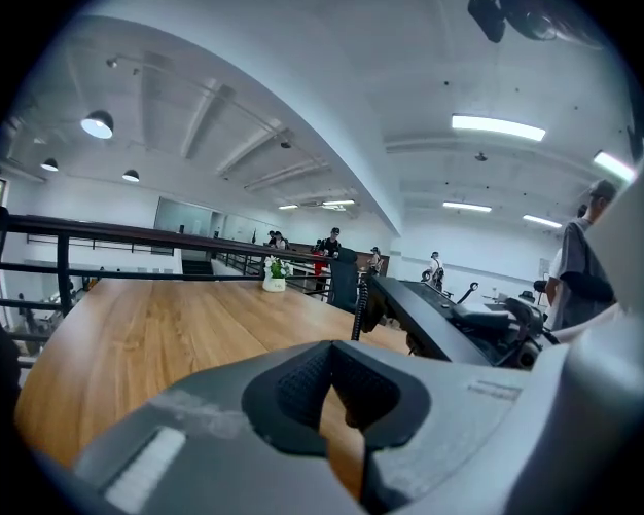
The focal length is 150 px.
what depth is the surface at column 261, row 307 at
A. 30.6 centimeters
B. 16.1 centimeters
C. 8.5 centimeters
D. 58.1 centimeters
D. 58.1 centimeters
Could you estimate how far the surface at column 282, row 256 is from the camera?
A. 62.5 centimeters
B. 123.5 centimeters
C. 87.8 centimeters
B. 123.5 centimeters
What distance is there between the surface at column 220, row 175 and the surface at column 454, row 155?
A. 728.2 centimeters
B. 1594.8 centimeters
A. 728.2 centimeters
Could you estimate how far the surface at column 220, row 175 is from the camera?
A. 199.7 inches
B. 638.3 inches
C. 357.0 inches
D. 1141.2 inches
A. 199.7 inches
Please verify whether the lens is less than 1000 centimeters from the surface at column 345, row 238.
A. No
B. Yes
B. Yes
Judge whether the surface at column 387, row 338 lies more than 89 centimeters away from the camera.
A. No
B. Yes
A. No
